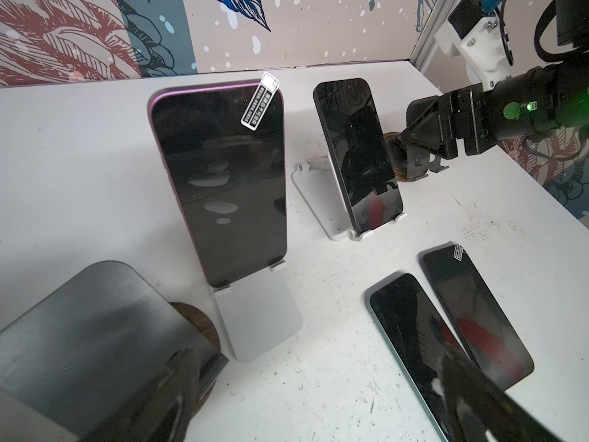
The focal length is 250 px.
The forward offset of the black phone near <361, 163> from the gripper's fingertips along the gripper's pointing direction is 19.6 centimeters.
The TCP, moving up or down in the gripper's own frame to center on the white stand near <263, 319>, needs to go 9.8 centimeters down.
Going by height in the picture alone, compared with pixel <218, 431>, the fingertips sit higher.
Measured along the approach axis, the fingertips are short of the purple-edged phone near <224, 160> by 8.6 centimeters.
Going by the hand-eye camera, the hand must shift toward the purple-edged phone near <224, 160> up.
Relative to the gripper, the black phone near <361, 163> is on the right.
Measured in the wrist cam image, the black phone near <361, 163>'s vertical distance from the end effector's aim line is 1.6 centimeters up.
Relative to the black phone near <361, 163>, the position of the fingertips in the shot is lower.
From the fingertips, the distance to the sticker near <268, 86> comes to 12.9 centimeters.
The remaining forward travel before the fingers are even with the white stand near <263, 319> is 10.7 centimeters.
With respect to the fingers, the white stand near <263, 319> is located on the left.
